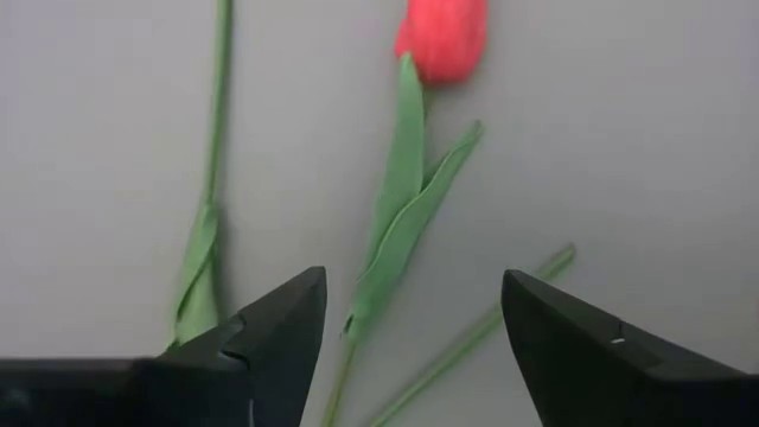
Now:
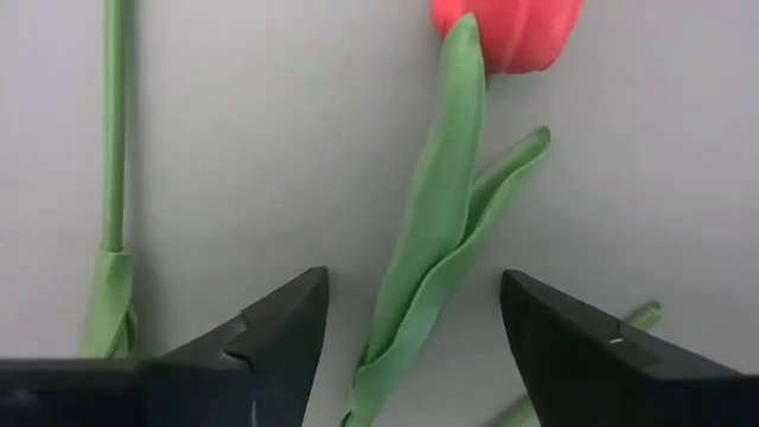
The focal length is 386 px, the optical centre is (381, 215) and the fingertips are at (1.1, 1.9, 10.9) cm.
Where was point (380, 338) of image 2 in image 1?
[369, 258]
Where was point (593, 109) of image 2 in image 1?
[510, 106]
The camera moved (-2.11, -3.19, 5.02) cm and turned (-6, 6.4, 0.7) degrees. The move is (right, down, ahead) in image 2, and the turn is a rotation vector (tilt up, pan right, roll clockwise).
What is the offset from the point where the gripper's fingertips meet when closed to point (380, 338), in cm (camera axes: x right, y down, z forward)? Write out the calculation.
Same point in image 1: (369, 258)
Lens distortion: small
With the camera's turn undone = (369, 258) rotated by (6, -6.4, -0.7) degrees = (326, 218)
Shift in y = 218 - 338 = -120 px
Pixels from centre = 218 - 215 = 3 px
Depth = (focal length * move down - pixels from centre * move ahead) / shift = (386 * (-3.19) - 3 * 5.02) / (-120) = (-1231.34 - 15.06) / (-120) = -1246.4 / (-120) = 10.4 cm
Right of the camera = (x - centre x) * depth / focal length = (380 - 381) * 10.4 / 386 = 0.0 cm
Down from the camera = (y - centre y) * depth / focal length = (338 - 215) * 10.4 / 386 = 3.3 cm
Offset = (right, down, depth) - fingertips = (0.0, 3.3, 10.4) - (1.1, 1.9, 10.9) = (-1.1, 1.4, -0.5) cm
Between the fingers? maybe
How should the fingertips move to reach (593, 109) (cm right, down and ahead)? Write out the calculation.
Same point in image 1: (510, 106)
Lens distortion: small
With the camera's turn undone = (510, 106) rotated by (6, -6.4, -0.7) degrees = (466, 64)
Shift in x = 466 - 593 = -127 px
Pixels from centre = 466 - 381 = 85 px
Depth = (focal length * move right - pixels from centre * move ahead) / shift = (386 * (-2.11) - 85 * 5.02) / (-127) = (-814.46 - 426.7) / (-127) = -1241.16 / (-127) = 9.8 cm
Right of the camera = (x - centre x) * depth / focal length = (593 - 381) * 9.8 / 386 = 5.4 cm
Down from the camera = (y - centre y) * depth / focal length = (109 - 215) * 9.8 / 386 = -2.7 cm
Offset = (right, down, depth) - fingertips = (5.4, -2.7, 9.8) - (1.1, 1.9, 10.9) = (4.3, -4.6, -1.1) cm
Between the fingers? no
